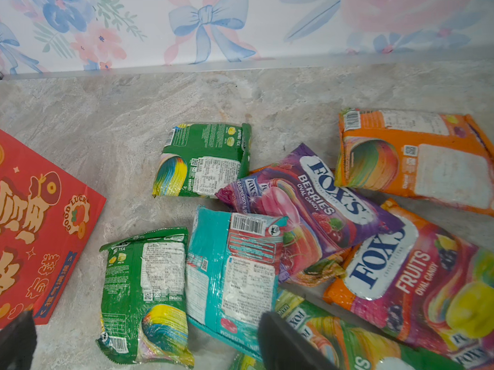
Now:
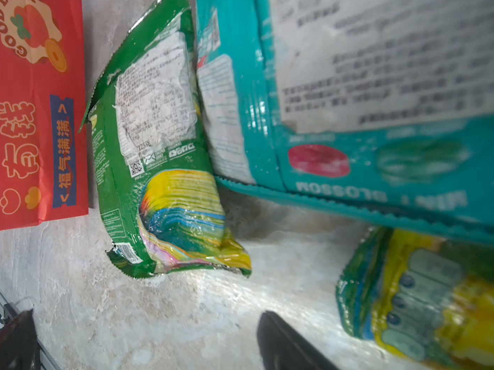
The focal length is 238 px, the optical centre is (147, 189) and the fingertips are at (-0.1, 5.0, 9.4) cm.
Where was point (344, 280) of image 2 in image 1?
out of view
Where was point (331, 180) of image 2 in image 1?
[231, 333]
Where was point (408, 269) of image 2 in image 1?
out of view
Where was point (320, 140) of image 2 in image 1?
[231, 319]
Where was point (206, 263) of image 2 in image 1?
[170, 359]
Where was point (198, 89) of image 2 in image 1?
[186, 271]
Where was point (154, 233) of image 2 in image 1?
[147, 336]
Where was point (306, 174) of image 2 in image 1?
[224, 328]
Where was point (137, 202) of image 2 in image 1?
[142, 315]
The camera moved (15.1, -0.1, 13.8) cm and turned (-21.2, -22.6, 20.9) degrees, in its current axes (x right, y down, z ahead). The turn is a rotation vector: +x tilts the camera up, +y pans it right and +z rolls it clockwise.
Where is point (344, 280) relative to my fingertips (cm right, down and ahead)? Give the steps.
Same point in image 1: out of view, so can't triangulate
Depth ≈ 10.4 cm
Right of the camera ≈ 8.7 cm
Down from the camera ≈ 3.7 cm
From the fingertips = (right, down, depth) - fingertips = (8.7, 3.7, 10.4) - (-0.1, 5.0, 9.4) = (8.8, -1.3, 1.0) cm
Between the fingers? no
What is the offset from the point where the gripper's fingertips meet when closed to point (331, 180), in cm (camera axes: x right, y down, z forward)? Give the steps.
Same point in image 1: (231, 333)
Lens distortion: small
With the camera's turn undone = (231, 333) rotated by (21.2, 22.6, -20.9) degrees = (380, 194)
Shift in x = 380 - 331 = 49 px
Pixels from centre = 380 - 147 = 233 px
Depth = (focal length * move right - pixels from centre * move ahead) / shift = (238 * 15.1 - 233 * 13.8) / 49 = (3593.8 - 3215.4) / 49 = 378.4 / 49 = 7.7 cm
Right of the camera = (x - centre x) * depth / focal length = (331 - 147) * 7.7 / 238 = 6.0 cm
Down from the camera = (y - centre y) * depth / focal length = (180 - 189) * 7.7 / 238 = -0.3 cm
From the fingertips = (right, down, depth) - fingertips = (6.0, -0.3, 7.7) - (-0.1, 5.0, 9.4) = (6.1, -5.3, -1.7) cm
Between the fingers? no
